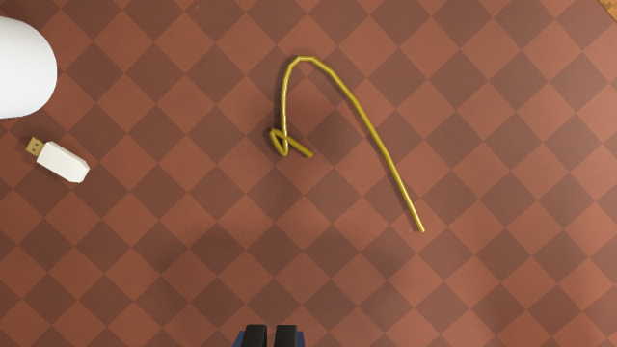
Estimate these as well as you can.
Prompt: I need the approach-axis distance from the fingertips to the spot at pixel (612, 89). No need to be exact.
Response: 26 cm

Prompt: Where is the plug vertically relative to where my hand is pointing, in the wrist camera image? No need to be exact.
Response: Up 3 cm

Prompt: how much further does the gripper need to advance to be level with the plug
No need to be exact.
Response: 26 cm

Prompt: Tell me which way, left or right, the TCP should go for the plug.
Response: Left

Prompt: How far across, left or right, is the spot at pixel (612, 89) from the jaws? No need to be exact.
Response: Right 25 cm

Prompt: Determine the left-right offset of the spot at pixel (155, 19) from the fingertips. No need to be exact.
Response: Left 11 cm

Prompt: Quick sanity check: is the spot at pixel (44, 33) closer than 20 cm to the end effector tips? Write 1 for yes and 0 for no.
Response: 0

